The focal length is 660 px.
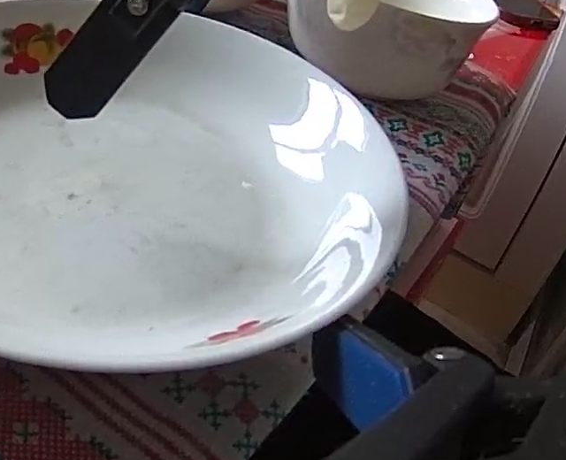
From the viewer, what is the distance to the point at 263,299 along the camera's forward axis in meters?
0.17

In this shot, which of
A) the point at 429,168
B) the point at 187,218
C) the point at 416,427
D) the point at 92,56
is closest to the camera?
the point at 416,427

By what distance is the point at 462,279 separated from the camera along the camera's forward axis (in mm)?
1019

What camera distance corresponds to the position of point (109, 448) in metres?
0.14

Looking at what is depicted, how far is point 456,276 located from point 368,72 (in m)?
0.78

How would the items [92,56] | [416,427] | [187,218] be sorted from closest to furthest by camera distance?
1. [416,427]
2. [92,56]
3. [187,218]

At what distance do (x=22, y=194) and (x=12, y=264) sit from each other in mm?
32

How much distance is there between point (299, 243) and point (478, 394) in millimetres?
102

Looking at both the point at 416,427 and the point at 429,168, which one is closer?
the point at 416,427

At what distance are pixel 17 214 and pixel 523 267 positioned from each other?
90.4 centimetres

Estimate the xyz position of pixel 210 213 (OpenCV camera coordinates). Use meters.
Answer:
(-0.022, -0.005, 0.203)

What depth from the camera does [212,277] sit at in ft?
0.59

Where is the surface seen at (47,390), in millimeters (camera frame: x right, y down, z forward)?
(-54, 39, 147)

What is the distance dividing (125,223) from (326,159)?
2.61 inches

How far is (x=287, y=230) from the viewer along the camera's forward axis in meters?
0.20

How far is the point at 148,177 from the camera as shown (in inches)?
8.31

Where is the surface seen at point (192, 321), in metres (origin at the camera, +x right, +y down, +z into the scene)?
(-0.022, 0.023, 0.163)

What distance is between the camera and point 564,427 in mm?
81

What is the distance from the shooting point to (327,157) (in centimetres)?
20.8

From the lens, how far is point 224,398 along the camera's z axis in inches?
6.26

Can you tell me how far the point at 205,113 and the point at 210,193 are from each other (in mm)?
45

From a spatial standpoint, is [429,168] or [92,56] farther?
[429,168]
